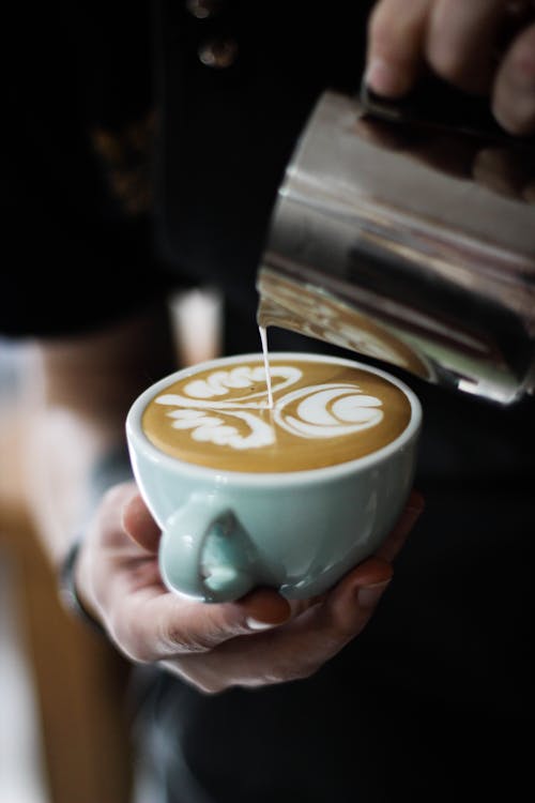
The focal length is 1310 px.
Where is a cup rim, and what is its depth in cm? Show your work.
Location: (265, 475)
Edges: (126, 430), (419, 424)
Size in pixels = sqrt((419 - 126)**2 + (430 - 424)**2) = 293 px
Actual size ~ 10.5 cm
Distance from the camera = focal length * actual size / size in pixels = 1310 * 10.5 / 293 = 46.9 cm
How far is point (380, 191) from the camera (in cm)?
50.2
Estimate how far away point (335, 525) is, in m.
0.471
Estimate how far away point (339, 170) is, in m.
0.506
